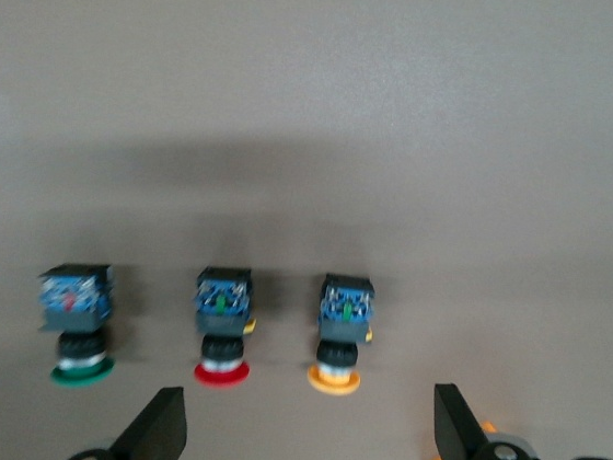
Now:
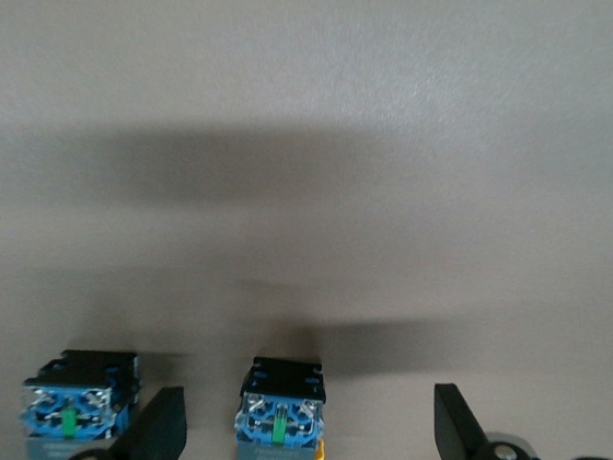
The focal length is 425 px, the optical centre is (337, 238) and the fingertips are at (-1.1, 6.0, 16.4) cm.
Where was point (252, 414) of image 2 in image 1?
[330, 302]
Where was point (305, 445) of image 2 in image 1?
[362, 323]
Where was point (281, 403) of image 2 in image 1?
[349, 294]
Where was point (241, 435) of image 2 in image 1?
[323, 315]
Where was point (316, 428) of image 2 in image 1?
[369, 312]
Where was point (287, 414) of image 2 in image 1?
[352, 302]
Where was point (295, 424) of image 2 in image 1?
[356, 309]
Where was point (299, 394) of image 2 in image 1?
[360, 287]
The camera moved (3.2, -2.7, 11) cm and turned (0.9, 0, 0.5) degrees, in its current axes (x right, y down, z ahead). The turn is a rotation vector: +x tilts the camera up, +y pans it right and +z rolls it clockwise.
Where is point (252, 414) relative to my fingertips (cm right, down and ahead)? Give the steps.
In image 1: (330, 302)
Lens distortion: small
Without the rotation = (330, 302) rotated by (-0.9, 0, -0.5) degrees = (331, 309)
Disparity in y = 309 - 414 = -105 px
Pixels from centre = 309 - 238 = 71 px
Depth = (focal length × move down - pixels from centre × move ahead) / disparity = (425 × (-2.7) - 71 × 11) / (-105) = (-1147.5 - 781) / (-105) = -1928.5 / (-105) = 18.4 cm
Right of the camera = (x - centre x) × depth / focal length = (252 - 337) × 18.4 / 425 = -3.7 cm
Down from the camera = (y - centre y) × depth / focal length = (414 - 238) × 18.4 / 425 = 7.6 cm
From the fingertips = (right, down, depth) - fingertips = (-3.7, 7.6, 18.4) - (-1.1, 6.0, 16.4) = (-2.6, 1.6, 2.0) cm
Between the fingers? no
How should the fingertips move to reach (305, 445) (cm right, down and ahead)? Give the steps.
In image 1: (362, 323)
Lens distortion: small
Without the rotation = (362, 323) rotated by (-0.9, 0, -0.5) degrees = (363, 330)
Disparity in y = 330 - 445 = -115 px
Pixels from centre = 330 - 238 = 92 px
Depth = (focal length × move down - pixels from centre × move ahead) / disparity = (425 × (-2.7) - 92 × 11) / (-115) = (-1147.5 - 1012) / (-115) = -2159.5 / (-115) = 18.8 cm
Right of the camera = (x - centre x) × depth / focal length = (305 - 337) × 18.8 / 425 = -1.4 cm
Down from the camera = (y - centre y) × depth / focal length = (445 - 238) × 18.8 / 425 = 9.2 cm
From the fingertips = (right, down, depth) - fingertips = (-1.4, 9.2, 18.8) - (-1.1, 6.0, 16.4) = (-0.3, 3.2, 2.4) cm
Between the fingers? no
